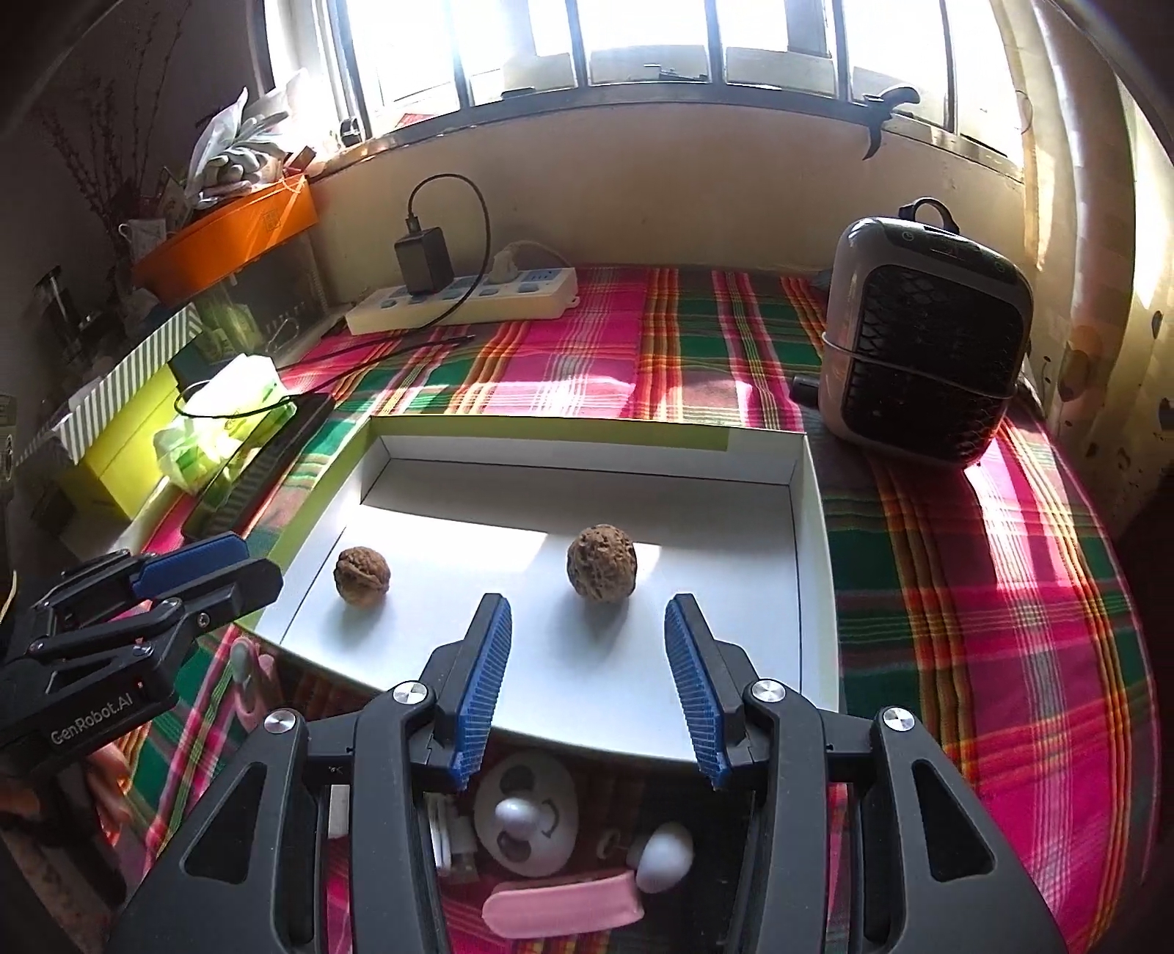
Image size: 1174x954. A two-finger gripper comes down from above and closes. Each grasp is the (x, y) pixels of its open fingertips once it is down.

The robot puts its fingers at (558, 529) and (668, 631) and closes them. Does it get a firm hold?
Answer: Yes

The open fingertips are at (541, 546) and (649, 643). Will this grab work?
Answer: Yes

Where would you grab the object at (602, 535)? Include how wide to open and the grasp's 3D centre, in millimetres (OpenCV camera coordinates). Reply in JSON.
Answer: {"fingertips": [[545, 586], [662, 569]], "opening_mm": 49, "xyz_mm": [8, 36, 186]}

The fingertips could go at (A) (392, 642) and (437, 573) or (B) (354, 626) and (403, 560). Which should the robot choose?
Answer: B

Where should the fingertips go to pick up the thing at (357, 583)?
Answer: [[333, 621], [407, 555]]

